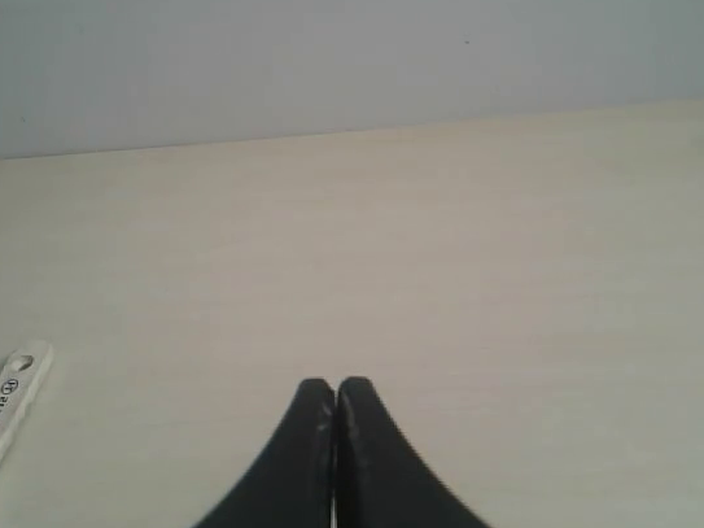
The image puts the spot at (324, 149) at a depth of 63.1 centimetres.
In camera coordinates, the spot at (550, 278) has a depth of 44.5 centimetres.
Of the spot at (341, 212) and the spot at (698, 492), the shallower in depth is the spot at (698, 492).
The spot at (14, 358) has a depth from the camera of 41.0 centimetres.
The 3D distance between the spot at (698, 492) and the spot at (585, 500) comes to 5.3 centimetres.
